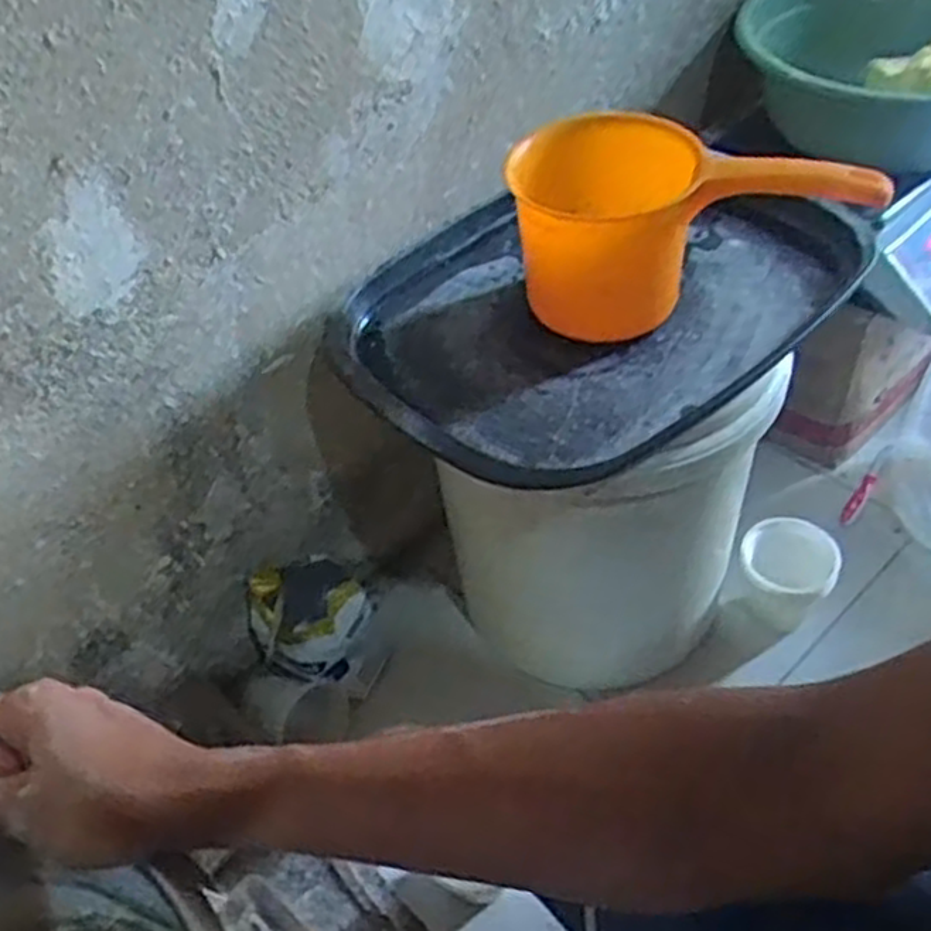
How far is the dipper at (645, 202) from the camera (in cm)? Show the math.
Opposite edges: (561, 336), (875, 170)
Actual size ≈ 27.0 cm
Size in the image = √((875 − 561)² + (336 − 170)²) = 355 px
Focal length ≈ 990 px
Distance = focal length × actual size ÷ size in the image = 990 × 27.0 ÷ 355 = 75.3 cm
